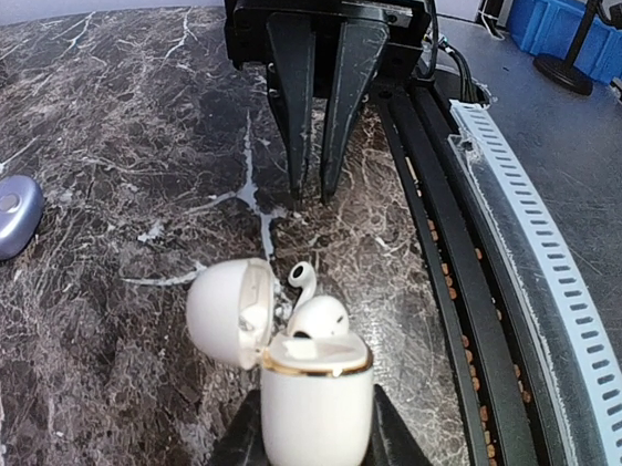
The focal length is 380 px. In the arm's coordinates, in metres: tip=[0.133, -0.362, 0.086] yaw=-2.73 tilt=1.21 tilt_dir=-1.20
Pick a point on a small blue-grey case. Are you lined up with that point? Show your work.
Small blue-grey case: pixel (8, 217)
Going straight down, the gripper lands at: (316, 403)
Gap right in the picture ≈ -0.183 m
Gap up in the picture ≈ 0.097 m
Picture right, in the arm's axes = (cos(yaw), sin(yaw)) = (cos(-2.73), sin(-2.73)) = (-0.916, -0.400)
Picture up, in the arm's axes = (-sin(yaw), cos(yaw)) = (0.400, -0.916)
Move = gap right * picture right + gap up * picture up = -0.183 * (-0.916, -0.400) + 0.097 * (0.400, -0.916) = (0.206, -0.016) m
Target = tip + move = (0.133, -0.362) + (0.206, -0.016) = (0.339, -0.378) m
Distance to move = sqrt(0.206^2 + (-0.016)^2) = 0.207 m
Lined up (within 0.02 m)? 0.207 >= 0.02, so no
